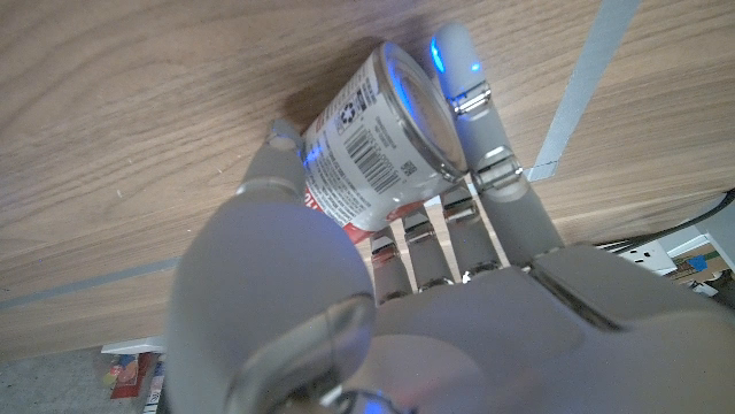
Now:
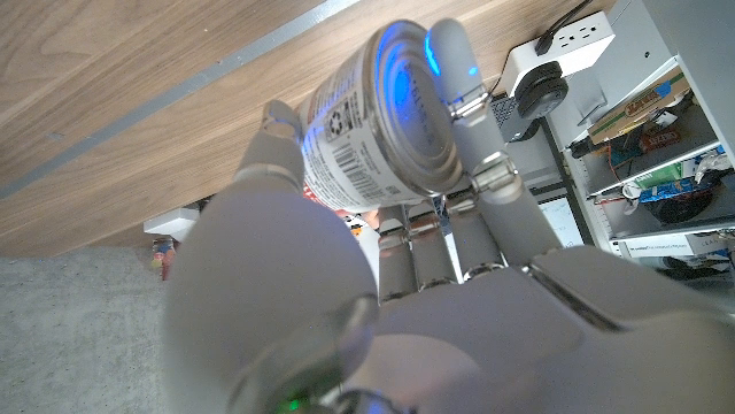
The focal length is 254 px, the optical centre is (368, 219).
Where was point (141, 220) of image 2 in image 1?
[100, 344]
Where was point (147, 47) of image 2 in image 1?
[118, 239]
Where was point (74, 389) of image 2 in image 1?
out of view
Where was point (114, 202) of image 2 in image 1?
[67, 333]
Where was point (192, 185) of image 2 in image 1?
[163, 325]
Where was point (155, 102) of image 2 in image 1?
[124, 273]
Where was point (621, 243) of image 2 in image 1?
out of view
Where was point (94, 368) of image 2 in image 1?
out of view
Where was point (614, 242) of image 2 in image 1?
out of view
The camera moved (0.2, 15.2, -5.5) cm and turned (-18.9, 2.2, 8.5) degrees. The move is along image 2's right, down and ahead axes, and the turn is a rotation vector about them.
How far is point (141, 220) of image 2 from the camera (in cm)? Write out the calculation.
Match in image 1: (100, 344)
Lens distortion: small, but non-square pixels can throw off triangulation
Estimated depth ≈ 68.8 cm
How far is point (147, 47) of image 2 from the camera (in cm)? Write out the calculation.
Match in image 1: (118, 239)
Lens distortion: small, but non-square pixels can throw off triangulation
Estimated depth ≈ 28.5 cm
